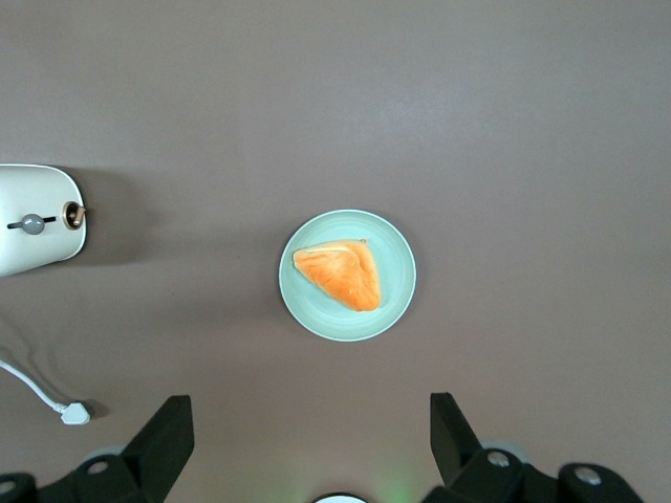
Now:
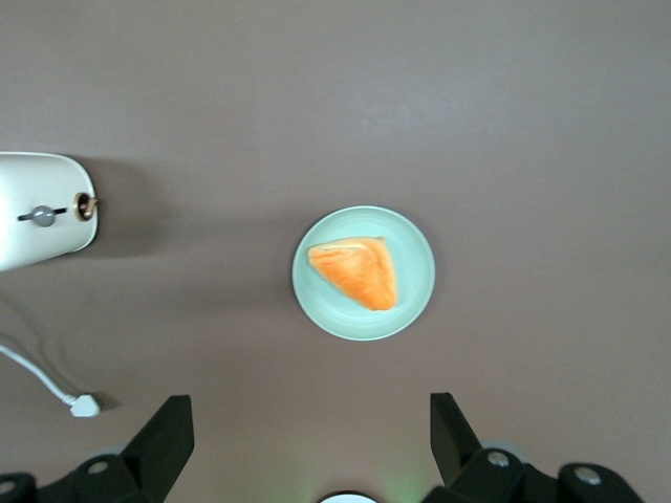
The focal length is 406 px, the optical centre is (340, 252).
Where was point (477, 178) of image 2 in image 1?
[455, 181]
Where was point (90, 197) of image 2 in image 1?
[79, 206]
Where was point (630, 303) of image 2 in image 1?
[607, 298]
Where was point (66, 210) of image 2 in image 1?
[55, 218]
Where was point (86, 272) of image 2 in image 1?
[76, 281]
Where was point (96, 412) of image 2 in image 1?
[87, 419]
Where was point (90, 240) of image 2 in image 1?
[79, 248]
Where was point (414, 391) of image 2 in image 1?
[402, 391]
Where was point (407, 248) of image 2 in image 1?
[389, 250]
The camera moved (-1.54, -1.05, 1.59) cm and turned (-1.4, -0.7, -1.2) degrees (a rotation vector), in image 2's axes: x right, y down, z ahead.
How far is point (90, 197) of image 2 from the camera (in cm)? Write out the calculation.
Match in image 1: (79, 206)
Lens distortion: small
Corrected for the turn = (79, 206) rotated by (1.4, 0.7, 1.2) degrees = (86, 191)
Parallax in y = 191 − 197 = -6 px, too small to triangulate
Estimated depth ≈ 55.1 cm
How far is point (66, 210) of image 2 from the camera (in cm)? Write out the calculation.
Match in image 1: (55, 218)
Lens distortion: small
Corrected for the turn = (55, 218) rotated by (1.4, 0.7, 1.2) degrees = (63, 202)
Parallax in y = 202 − 210 = -8 px, too small to triangulate
Estimated depth ≈ 50.7 cm
